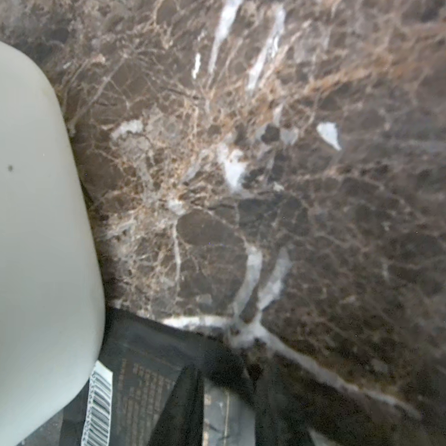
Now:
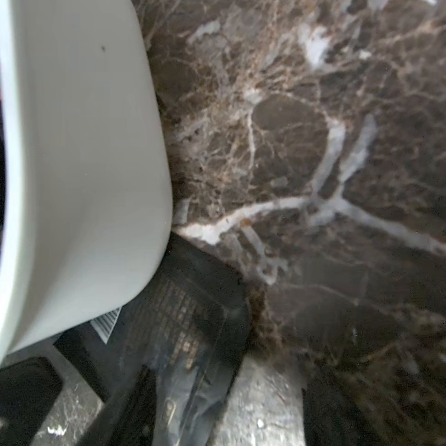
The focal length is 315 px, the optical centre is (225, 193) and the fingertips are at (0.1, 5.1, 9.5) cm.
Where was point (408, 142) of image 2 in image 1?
[317, 282]
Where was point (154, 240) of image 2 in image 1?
[86, 347]
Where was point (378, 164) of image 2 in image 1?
[291, 297]
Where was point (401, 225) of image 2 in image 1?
[312, 360]
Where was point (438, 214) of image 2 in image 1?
[343, 355]
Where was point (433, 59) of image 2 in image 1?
[338, 205]
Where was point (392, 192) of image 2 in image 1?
[304, 327]
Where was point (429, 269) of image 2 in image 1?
[336, 404]
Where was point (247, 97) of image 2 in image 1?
[171, 207]
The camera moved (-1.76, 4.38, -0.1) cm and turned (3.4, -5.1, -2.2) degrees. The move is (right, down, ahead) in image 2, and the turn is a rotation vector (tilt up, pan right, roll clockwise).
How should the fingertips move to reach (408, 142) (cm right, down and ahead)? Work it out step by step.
Match in image 1: (317, 282)
Lens distortion: small
With the camera's turn undone = (317, 282) rotated by (-3.4, 5.1, 2.2) degrees = (346, 310)
Shift in y = 310 - 142 = 168 px
Pixels from centre = 310 - 193 = 117 px
Depth = (focal length * move down - pixels from centre * move ahead) / shift = (315 * 4.38 - 117 * (-0.1)) / 168 = (1379.7 - (-11.7)) / 168 = 1391.4 / 168 = 8.3 cm
Right of the camera = (x - centre x) * depth / focal length = (408 - 225) * 8.3 / 315 = 4.8 cm
Down from the camera = (y - centre y) * depth / focal length = (142 - 193) * 8.3 / 315 = -1.3 cm
Offset = (right, down, depth) - fingertips = (4.8, -1.3, 8.3) - (0.1, 5.1, 9.5) = (4.7, -6.4, -1.2) cm
Between the fingers? no
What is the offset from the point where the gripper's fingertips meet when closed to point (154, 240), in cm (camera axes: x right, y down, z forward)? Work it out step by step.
Match in image 1: (86, 347)
Lens distortion: small
With the camera's turn undone = (86, 347) rotated by (-3.4, 5.1, 2.2) degrees = (109, 360)
Shift in y = 360 - 240 = 120 px
Pixels from centre = 360 - 193 = 167 px
Depth = (focal length * move down - pixels from centre * move ahead) / shift = (315 * 4.38 - 167 * (-0.1)) / 120 = (1379.7 - (-16.7)) / 120 = 1396.4 / 120 = 11.6 cm
Right of the camera = (x - centre x) * depth / focal length = (154 - 225) * 11.6 / 315 = -2.6 cm
Down from the camera = (y - centre y) * depth / focal length = (240 - 193) * 11.6 / 315 = 1.7 cm
Offset = (right, down, depth) - fingertips = (-2.6, 1.7, 11.6) - (0.1, 5.1, 9.5) = (-2.7, -3.4, 2.1) cm
Between the fingers? no
